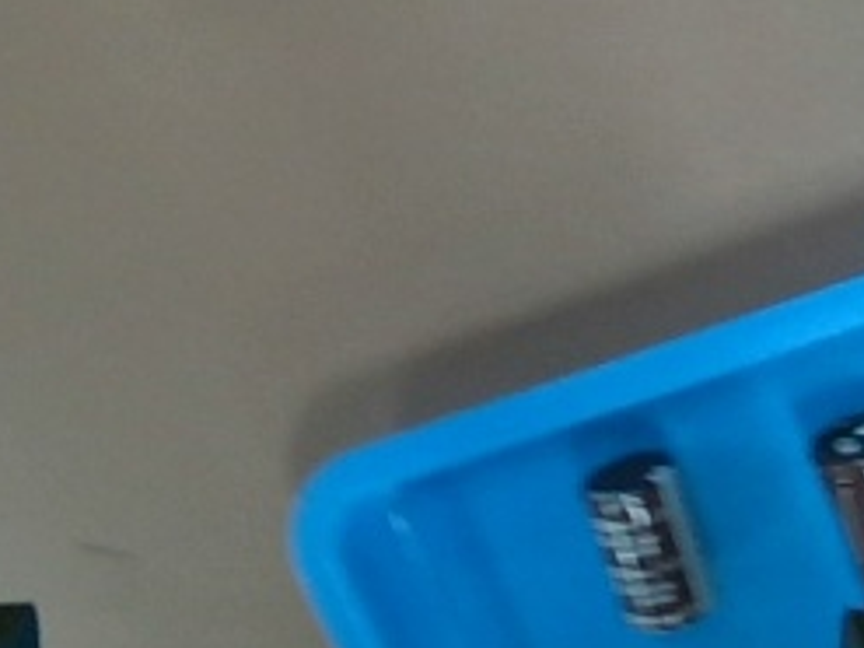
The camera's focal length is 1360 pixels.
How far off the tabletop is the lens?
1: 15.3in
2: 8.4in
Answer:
1
